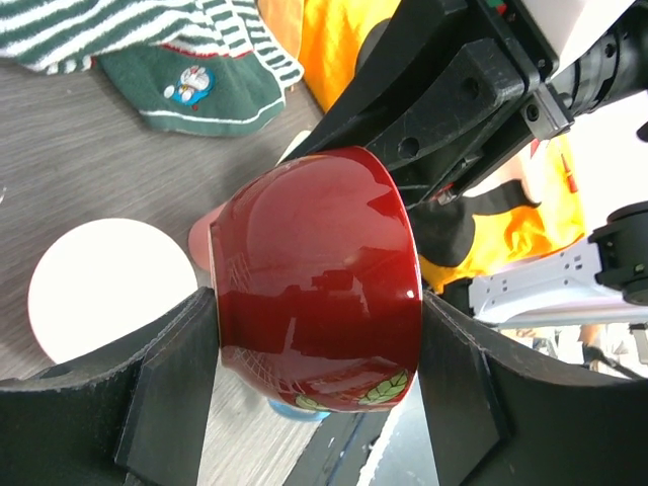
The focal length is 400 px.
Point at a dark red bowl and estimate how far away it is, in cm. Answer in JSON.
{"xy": [316, 273], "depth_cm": 12.5}
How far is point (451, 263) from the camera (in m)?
0.679
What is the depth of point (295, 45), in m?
0.525
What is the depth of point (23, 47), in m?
0.289
